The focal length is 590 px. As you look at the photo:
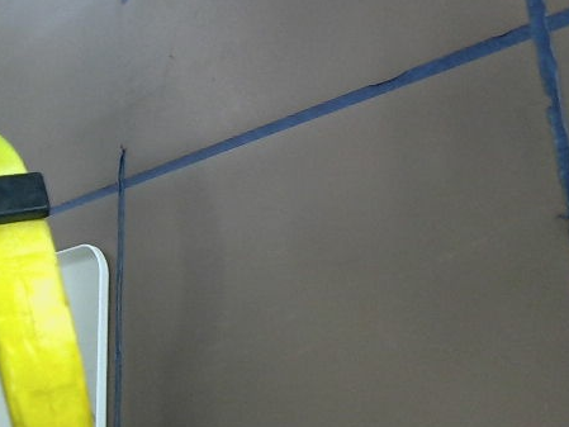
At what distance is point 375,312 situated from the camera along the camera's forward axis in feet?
1.225

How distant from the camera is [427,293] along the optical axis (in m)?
0.353

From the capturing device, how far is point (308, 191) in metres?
0.421

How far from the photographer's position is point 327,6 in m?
0.434

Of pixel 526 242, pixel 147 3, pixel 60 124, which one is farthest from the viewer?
pixel 60 124

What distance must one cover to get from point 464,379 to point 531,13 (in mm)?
212

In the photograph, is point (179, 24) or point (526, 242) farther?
point (179, 24)

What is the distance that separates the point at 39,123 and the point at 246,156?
0.362 metres

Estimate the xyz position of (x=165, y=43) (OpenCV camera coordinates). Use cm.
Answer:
(-11.5, -16.4, 56.1)

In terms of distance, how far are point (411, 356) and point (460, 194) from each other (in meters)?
0.101

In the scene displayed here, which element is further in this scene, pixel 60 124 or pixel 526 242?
pixel 60 124

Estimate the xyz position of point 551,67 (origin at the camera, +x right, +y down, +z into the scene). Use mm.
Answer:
(148, -81, 323)

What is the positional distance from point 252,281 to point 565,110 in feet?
0.797

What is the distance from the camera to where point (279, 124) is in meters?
0.449

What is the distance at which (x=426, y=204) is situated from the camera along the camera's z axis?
1.183ft

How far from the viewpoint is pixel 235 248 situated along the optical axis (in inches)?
18.17

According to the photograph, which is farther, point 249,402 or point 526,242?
point 249,402

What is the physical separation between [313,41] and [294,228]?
0.142m

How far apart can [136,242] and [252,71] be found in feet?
0.639

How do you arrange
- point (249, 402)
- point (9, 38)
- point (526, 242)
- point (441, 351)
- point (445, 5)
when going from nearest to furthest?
1. point (526, 242)
2. point (441, 351)
3. point (445, 5)
4. point (249, 402)
5. point (9, 38)

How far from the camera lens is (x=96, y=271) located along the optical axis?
576mm

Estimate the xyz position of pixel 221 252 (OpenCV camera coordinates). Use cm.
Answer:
(-5.1, 3.1, 47.0)

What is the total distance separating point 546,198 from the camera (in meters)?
0.316
